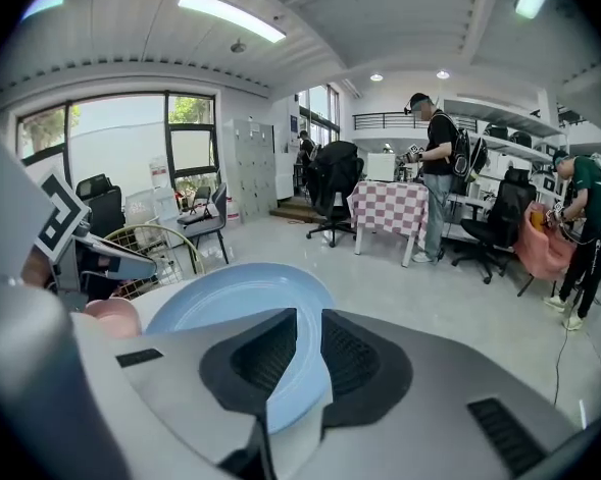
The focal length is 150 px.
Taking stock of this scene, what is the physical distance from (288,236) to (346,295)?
1214 mm

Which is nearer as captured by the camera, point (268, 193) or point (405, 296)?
point (405, 296)

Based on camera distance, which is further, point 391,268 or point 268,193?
point 268,193

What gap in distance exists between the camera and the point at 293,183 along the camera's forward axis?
11.766ft

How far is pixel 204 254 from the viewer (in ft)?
5.69

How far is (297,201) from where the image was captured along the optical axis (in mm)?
3200

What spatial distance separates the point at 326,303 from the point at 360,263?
4.446 ft

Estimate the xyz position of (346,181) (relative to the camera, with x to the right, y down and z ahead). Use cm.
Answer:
(44.8, -57.1, 142.0)

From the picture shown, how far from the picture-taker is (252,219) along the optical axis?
9.341ft

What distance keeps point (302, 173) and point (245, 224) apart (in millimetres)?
2415

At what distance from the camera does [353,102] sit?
4174 mm

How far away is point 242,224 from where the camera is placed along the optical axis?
2651 mm

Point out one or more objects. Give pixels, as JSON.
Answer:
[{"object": "blue plate", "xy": [223, 295]}]

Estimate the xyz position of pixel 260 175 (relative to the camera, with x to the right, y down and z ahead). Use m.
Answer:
(-0.757, -1.207, 2.747)

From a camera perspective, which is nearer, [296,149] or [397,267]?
[397,267]

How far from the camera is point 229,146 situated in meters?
2.27

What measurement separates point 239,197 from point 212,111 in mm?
1801

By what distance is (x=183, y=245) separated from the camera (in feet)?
6.57
